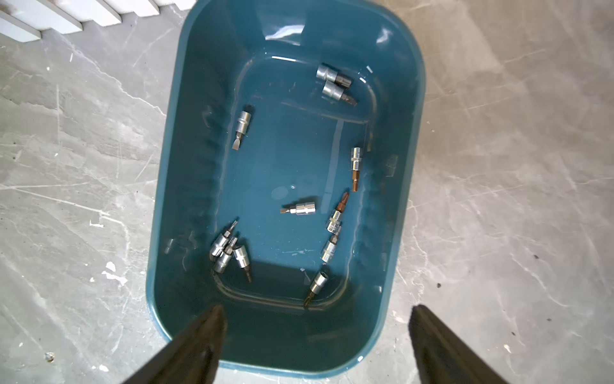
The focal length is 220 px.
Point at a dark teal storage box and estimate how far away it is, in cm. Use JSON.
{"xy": [252, 50], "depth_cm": 18.8}
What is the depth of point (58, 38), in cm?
19.7
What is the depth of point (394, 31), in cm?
14.7
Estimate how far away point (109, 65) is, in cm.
20.0
